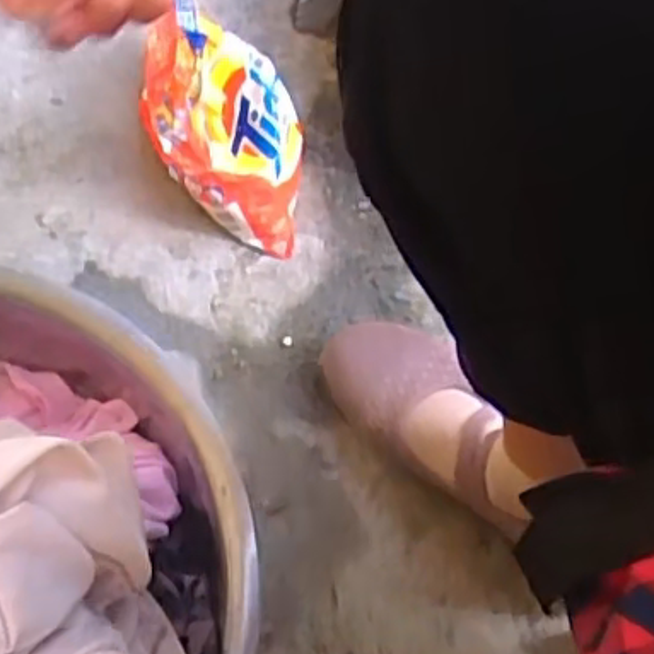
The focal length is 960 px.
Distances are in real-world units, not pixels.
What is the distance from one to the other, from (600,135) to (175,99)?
1.278 feet

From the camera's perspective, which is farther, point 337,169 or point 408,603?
point 337,169

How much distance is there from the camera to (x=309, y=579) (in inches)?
26.10

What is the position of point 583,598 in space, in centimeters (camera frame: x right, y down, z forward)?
(10.6, 11.3, 41.9)

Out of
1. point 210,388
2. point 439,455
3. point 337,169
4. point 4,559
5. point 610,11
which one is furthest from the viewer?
point 337,169

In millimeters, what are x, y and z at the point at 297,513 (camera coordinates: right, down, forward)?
(-21, 130, 683)

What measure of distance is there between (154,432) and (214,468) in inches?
2.66

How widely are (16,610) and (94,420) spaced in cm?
30.9

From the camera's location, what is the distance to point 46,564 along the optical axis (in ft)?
1.018

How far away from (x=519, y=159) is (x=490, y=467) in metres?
0.269

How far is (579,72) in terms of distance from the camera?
15.21 inches

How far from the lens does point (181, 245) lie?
0.748 metres

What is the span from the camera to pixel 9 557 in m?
0.299

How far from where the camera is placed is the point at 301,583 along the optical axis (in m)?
0.661

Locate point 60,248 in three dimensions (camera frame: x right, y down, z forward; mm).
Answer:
(-207, -61, 730)

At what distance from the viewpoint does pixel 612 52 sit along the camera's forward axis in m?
0.381

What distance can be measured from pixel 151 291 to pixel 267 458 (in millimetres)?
156

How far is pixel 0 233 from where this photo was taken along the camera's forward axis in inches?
28.72

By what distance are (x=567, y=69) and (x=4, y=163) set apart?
523 mm

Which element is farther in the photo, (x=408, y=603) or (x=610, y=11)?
(x=408, y=603)

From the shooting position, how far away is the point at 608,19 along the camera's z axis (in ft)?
1.231

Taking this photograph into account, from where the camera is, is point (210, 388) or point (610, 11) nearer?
point (610, 11)

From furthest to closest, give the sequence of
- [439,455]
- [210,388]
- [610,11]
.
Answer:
[210,388] > [439,455] > [610,11]
